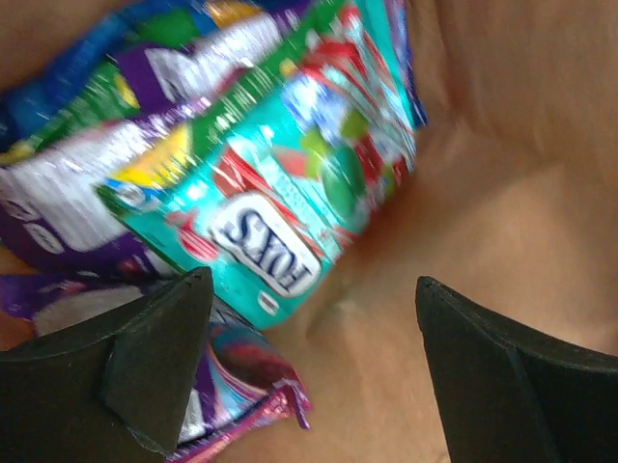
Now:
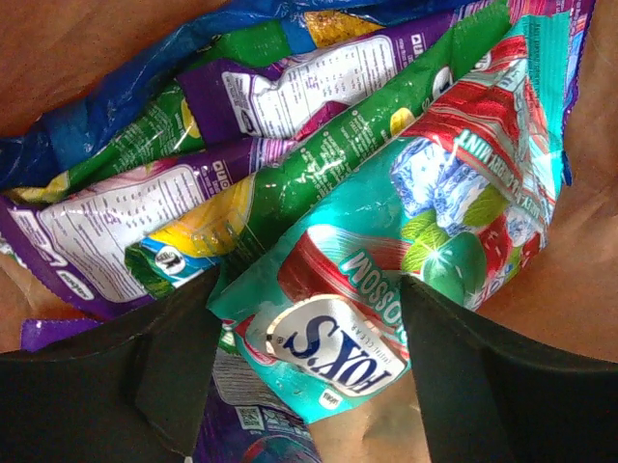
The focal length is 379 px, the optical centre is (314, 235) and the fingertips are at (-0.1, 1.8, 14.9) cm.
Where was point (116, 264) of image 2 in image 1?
[81, 212]
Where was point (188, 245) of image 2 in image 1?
[144, 178]
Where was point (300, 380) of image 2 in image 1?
[239, 279]
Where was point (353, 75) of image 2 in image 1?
[250, 46]
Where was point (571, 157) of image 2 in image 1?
[422, 102]
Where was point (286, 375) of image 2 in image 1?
[226, 274]
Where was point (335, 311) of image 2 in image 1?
[258, 204]
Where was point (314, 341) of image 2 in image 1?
[243, 229]
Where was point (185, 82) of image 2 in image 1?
[119, 62]
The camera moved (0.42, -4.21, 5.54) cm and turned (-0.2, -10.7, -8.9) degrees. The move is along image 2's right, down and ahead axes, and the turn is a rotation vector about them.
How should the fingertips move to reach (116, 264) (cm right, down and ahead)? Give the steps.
In image 1: (81, 212)
Lens distortion: small
With the camera's turn undone = (81, 212) rotated by (0.2, 10.7, 8.9) degrees = (175, 185)
Parallax in y = 185 - 264 = -79 px
Pixels from centre = 185 - 235 = -50 px
Depth = (focal length * move down - pixels from centre * move ahead) / parallax = (379 * (-4.21) - (-50) * 5.54) / (-79) = (-1595.59 - (-277)) / (-79) = -1318.59 / (-79) = 16.7 cm
Right of the camera ≈ -8.9 cm
Down from the camera ≈ 1.3 cm
From the fingertips = (right, down, depth) - fingertips = (-8.9, 1.3, 16.7) - (-0.1, 1.8, 14.9) = (-8.8, -0.5, 1.8) cm
Would the fingertips close on that exact spot? no
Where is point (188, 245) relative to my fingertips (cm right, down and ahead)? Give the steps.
In image 1: (144, 178)
Lens distortion: small
With the camera's turn undone = (144, 178) rotated by (0.2, 10.7, 8.9) degrees = (233, 161)
Parallax in y = 161 - 245 = -84 px
Pixels from centre = 161 - 235 = -74 px
Depth = (focal length * move down - pixels from centre * move ahead) / parallax = (379 * (-4.21) - (-74) * 5.54) / (-84) = (-1595.59 - (-409.96)) / (-84) = -1185.63 / (-84) = 14.1 cm
Right of the camera = (x - centre x) * depth / focal length = (188 - 314) * 14.1 / 379 = -4.7 cm
Down from the camera = (y - centre y) * depth / focal length = (245 - 235) * 14.1 / 379 = 0.4 cm
From the fingertips = (right, down, depth) - fingertips = (-4.7, 0.4, 14.1) - (-0.1, 1.8, 14.9) = (-4.6, -1.4, -0.8) cm
Would the fingertips close on that exact spot? maybe
